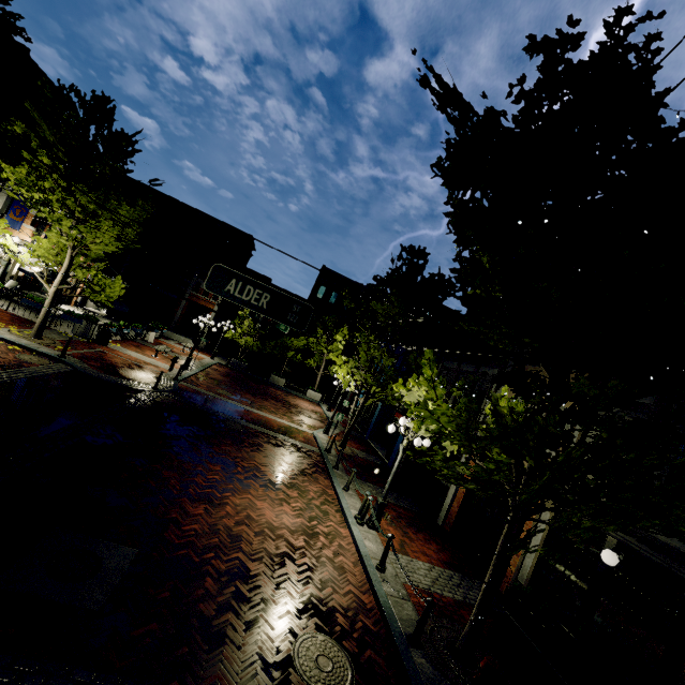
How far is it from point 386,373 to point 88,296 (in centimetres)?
1347

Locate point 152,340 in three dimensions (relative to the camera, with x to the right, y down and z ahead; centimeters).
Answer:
(-1411, -17, 2550)

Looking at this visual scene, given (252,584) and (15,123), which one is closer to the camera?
(252,584)

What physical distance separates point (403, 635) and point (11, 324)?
63.2 ft

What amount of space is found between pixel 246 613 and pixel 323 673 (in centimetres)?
146

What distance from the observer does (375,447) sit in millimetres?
21948

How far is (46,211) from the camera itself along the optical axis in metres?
12.9

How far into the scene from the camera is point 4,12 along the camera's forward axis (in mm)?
6316

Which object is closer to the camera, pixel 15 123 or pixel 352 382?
pixel 15 123

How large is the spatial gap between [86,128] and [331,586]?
17295 millimetres

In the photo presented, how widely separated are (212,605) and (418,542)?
721 cm

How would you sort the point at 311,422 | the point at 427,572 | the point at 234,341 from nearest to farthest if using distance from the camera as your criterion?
1. the point at 427,572
2. the point at 311,422
3. the point at 234,341

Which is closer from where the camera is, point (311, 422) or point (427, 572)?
point (427, 572)

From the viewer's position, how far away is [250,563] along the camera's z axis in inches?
268

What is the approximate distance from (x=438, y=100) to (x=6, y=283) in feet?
78.4

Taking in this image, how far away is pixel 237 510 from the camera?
8456mm

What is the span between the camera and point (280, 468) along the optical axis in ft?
40.3

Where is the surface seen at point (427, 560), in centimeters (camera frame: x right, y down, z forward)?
(243, 625, 986)

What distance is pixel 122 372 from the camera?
15444 millimetres

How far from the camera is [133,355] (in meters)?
19.1

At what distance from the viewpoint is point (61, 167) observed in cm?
1306

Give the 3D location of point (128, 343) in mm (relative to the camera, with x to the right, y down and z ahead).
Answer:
(-13554, 61, 21688)

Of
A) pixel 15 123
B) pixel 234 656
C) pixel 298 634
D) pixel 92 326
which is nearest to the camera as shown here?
pixel 234 656
